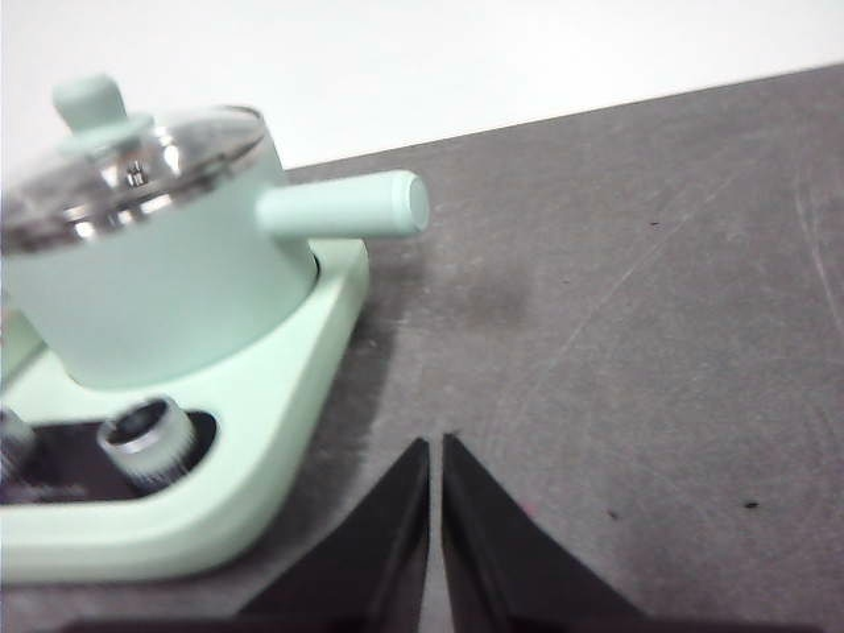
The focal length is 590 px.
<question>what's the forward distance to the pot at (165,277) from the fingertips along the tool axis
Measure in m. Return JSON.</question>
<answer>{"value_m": 0.159}</answer>
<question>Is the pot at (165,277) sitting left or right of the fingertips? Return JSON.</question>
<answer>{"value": "left"}</answer>
